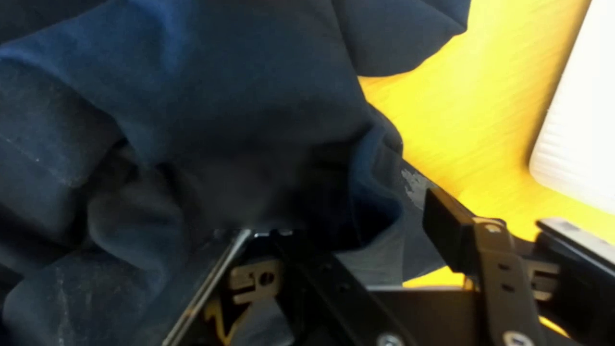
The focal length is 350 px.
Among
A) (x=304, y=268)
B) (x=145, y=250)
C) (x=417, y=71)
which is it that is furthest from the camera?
(x=417, y=71)

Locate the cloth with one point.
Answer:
(231, 86)

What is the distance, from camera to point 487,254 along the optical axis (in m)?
0.099

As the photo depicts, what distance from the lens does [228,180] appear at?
17.2 cm

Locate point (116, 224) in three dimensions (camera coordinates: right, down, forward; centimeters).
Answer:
(-8.4, 2.2, 15.5)

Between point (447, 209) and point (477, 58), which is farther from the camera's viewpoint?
point (477, 58)

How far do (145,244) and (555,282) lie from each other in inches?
6.17

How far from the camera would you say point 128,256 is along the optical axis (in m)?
0.154

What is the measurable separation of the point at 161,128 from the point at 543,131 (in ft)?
0.728

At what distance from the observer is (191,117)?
14.3 centimetres

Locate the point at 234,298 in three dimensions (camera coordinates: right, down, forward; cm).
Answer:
(-2.2, 3.8, 10.6)

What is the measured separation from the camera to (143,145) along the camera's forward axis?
0.147 metres

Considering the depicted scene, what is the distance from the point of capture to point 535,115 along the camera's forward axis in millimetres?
224

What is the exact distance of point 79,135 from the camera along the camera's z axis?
13.9 centimetres

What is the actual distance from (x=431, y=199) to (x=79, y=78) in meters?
0.145

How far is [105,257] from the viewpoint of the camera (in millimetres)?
158

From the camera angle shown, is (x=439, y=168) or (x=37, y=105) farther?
(x=439, y=168)

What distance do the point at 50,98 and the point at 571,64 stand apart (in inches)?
10.68
